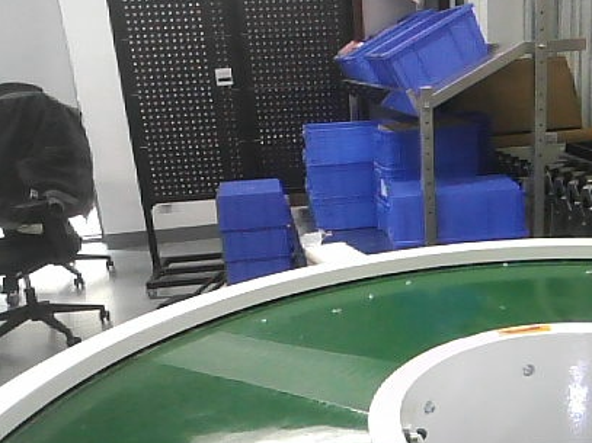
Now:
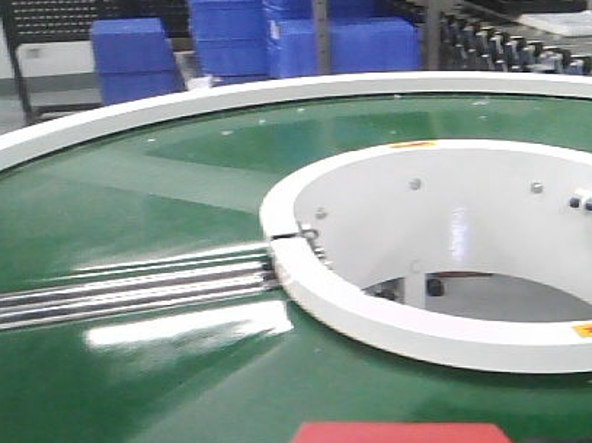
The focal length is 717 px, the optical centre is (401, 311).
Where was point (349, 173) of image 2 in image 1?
[459, 363]
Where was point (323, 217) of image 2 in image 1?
[431, 411]
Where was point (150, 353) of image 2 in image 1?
out of view
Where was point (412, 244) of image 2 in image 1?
[525, 432]
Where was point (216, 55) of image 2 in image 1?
[329, 212]
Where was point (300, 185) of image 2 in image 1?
[407, 382]
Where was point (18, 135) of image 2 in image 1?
[141, 321]
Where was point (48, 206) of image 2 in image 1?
[160, 401]
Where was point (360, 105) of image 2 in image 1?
[467, 275]
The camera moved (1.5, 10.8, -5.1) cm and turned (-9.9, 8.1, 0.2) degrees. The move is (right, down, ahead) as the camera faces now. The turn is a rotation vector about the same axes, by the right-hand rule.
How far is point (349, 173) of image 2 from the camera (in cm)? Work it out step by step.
Match in image 1: (459, 363)
Lens distortion: small
Without the rotation = (459, 363) rotated by (9.9, -8.1, -0.2) degrees = (357, 239)
Parallax in y = 239 - 173 = 66 px
Pixels from centre = 239 - 311 = -72 px
Depth = (focal length * move down - pixels from centre * move ahead) / parallax = (717 * 10.8 - (-72) * (-5.1)) / 66 = (7743.6 - 367.2) / 66 = 7376.4 / 66 = 111.8 cm
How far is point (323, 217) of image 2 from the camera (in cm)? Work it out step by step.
Match in image 1: (431, 411)
Lens distortion: small
Without the rotation = (431, 411) rotated by (9.9, -8.1, -0.2) degrees = (329, 286)
Parallax in y = 286 - 217 = 69 px
Pixels from centre = 286 - 311 = -25 px
Depth = (focal length * move down - pixels from centre * move ahead) / parallax = (717 * 10.8 - (-25) * (-5.1)) / 69 = (7743.6 - 127.5) / 69 = 7616.1 / 69 = 110.4 cm
